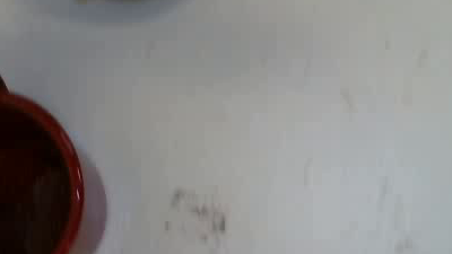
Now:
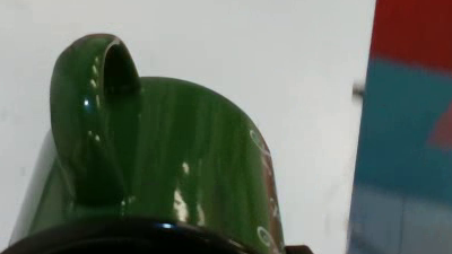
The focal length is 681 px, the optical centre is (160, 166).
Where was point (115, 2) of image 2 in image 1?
out of view
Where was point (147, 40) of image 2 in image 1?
out of view
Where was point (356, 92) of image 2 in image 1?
out of view
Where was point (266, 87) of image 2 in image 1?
out of view
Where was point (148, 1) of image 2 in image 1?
out of view
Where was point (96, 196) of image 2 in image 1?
moved
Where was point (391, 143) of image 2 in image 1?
out of view
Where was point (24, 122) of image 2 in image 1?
out of view
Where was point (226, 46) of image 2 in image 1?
out of view
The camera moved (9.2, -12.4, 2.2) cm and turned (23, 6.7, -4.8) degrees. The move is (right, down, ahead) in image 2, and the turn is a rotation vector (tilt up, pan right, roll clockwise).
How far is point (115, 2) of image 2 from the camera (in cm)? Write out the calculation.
Match in image 1: out of view, so can't triangulate
Estimated depth ~ 60.8 cm
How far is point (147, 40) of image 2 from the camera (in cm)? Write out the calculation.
Match in image 1: out of view, so can't triangulate
Estimated depth ~ 58.5 cm
